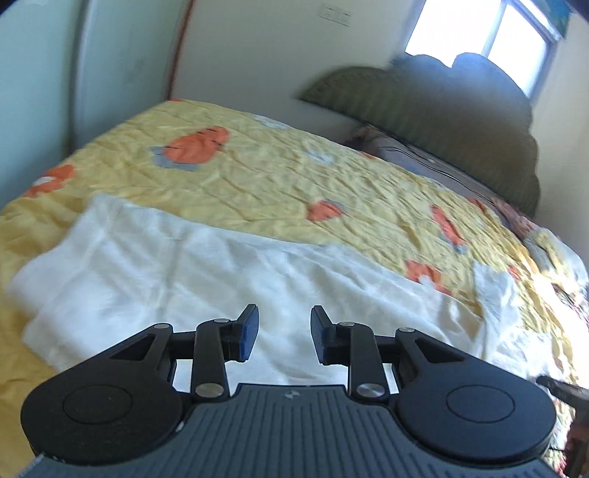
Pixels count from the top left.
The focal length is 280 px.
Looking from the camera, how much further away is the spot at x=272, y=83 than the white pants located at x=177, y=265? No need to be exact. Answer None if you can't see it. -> approx. 105 cm
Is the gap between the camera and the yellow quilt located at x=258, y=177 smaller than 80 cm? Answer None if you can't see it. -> yes
